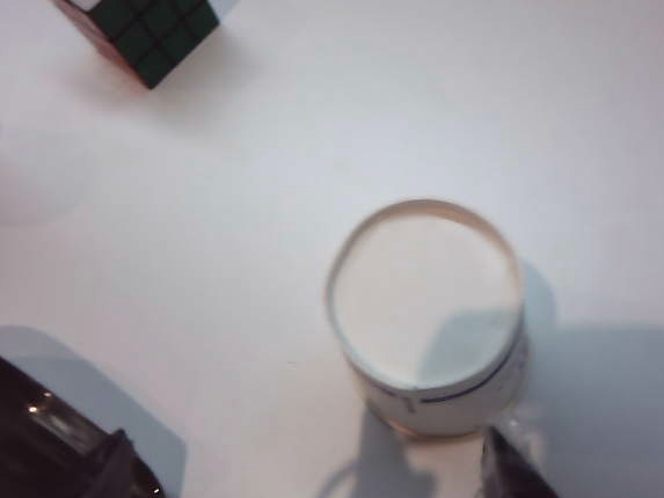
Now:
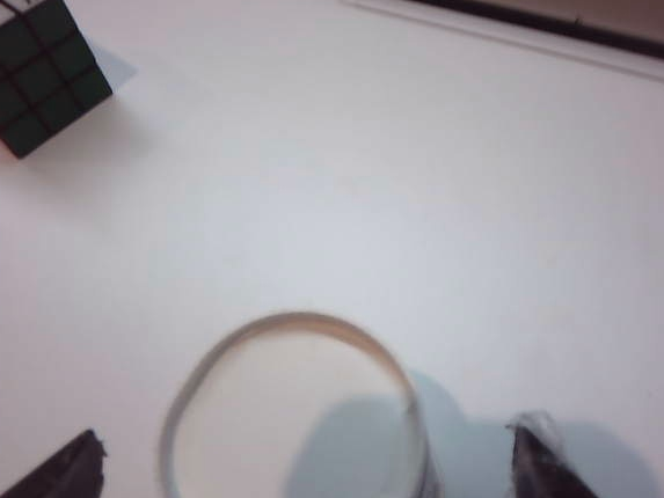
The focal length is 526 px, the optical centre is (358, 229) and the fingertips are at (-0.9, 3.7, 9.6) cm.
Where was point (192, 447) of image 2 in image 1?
[349, 299]
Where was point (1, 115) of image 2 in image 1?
[135, 52]
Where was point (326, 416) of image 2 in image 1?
[445, 276]
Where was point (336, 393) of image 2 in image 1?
[452, 259]
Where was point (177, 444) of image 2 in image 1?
[337, 297]
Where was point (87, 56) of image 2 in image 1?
out of view
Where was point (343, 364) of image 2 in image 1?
[456, 238]
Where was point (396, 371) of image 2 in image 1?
[499, 241]
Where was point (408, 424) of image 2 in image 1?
[509, 279]
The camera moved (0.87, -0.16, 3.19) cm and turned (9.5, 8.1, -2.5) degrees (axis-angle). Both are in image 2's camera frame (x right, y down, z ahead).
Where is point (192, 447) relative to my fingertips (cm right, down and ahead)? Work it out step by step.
Match in image 1: (349, 299)
Lens distortion: small
With the camera's turn undone = (349, 299) rotated by (-9.5, -8.1, 2.5) degrees = (267, 390)
Shift in x = 267 - 192 = 75 px
Pixels from centre = 267 - 358 = -91 px
Depth = (focal length · move right - pixels from centre · move ahead) / shift = (526 · 0.87 - (-91) · 3.19) / 75 = (457.62 - (-290.29)) / 75 = 747.91 / 75 = 10.0 cm
Right of the camera = (x - centre x) · depth / focal length = (192 - 358) · 10.0 / 526 = -3.2 cm
Down from the camera = (y - centre y) · depth / focal length = (447 - 229) · 10.0 / 526 = 4.1 cm
From the fingertips = (right, down, depth) - fingertips = (-3.2, 4.1, 10.0) - (-0.9, 3.7, 9.6) = (-2.3, 0.4, 0.4) cm
Between the fingers? maybe
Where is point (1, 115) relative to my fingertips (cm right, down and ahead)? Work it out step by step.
Match in image 1: (135, 52)
Lens distortion: small
With the camera's turn undone = (135, 52) rotated by (-9.5, -8.1, 2.5) degrees = (60, 125)
Shift in x = 60 - 1 = 59 px
Pixels from centre = 60 - 358 = -298 px
Depth = (focal length · move right - pixels from centre · move ahead) / shift = (526 · 0.87 - (-298) · 3.19) / 59 = (457.62 - (-950.62)) / 59 = 1408.24 / 59 = 23.9 cm
Right of the camera = (x - centre x) · depth / focal length = (1 - 358) · 23.9 / 526 = -16.2 cm
Down from the camera = (y - centre y) · depth / focal length = (115 - 229) · 23.9 / 526 = -5.2 cm
From the fingertips = (right, down, depth) - fingertips = (-16.2, -5.2, 23.9) - (-0.9, 3.7, 9.6) = (-15.3, -8.9, 14.3) cm
Between the fingers? no
